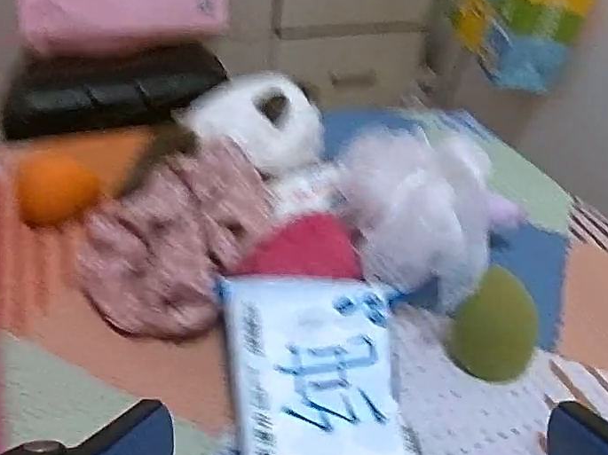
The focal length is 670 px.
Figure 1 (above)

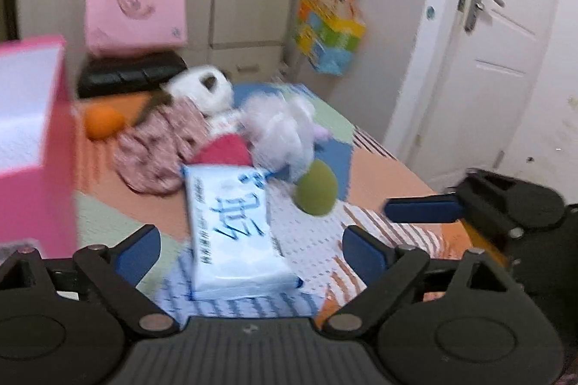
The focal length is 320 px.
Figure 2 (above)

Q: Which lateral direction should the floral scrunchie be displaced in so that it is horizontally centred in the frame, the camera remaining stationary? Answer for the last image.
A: Right.
